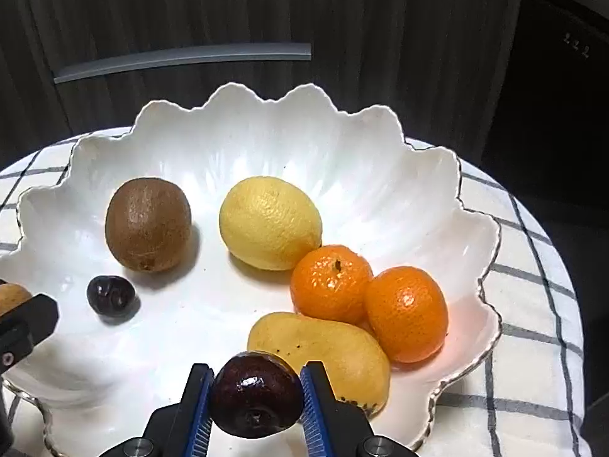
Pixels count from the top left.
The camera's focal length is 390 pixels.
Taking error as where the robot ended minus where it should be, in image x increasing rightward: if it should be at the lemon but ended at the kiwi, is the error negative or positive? negative
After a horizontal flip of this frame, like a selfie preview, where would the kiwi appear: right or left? right
